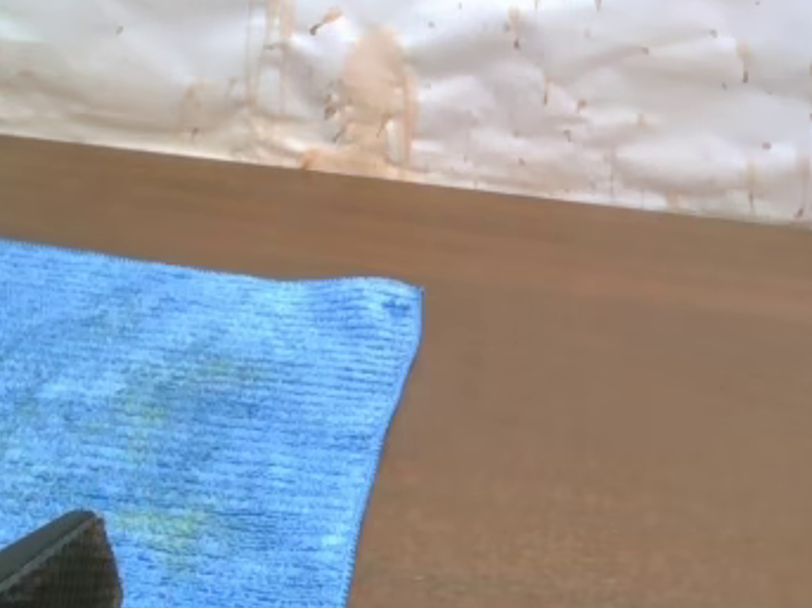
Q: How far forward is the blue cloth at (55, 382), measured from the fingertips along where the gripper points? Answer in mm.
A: 227 mm or so.
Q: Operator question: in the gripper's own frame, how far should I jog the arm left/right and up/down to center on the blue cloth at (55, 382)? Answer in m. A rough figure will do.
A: Shift 0.21 m to the left and 0.14 m down.
